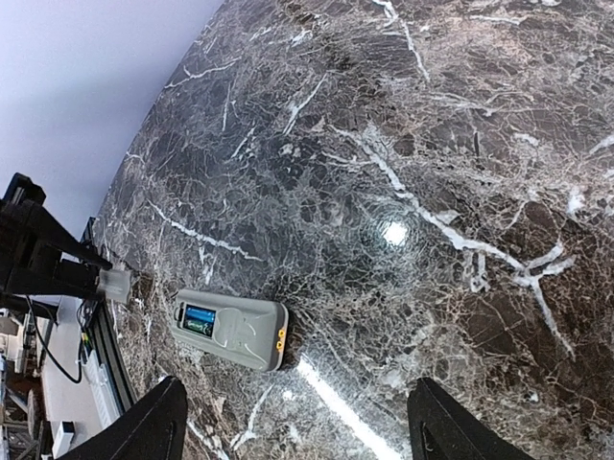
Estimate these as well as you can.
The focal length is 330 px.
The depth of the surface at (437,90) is 200 mm.
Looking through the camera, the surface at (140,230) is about 438 mm away.
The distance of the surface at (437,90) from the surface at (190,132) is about 340 mm.
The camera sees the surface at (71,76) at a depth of 512 mm.
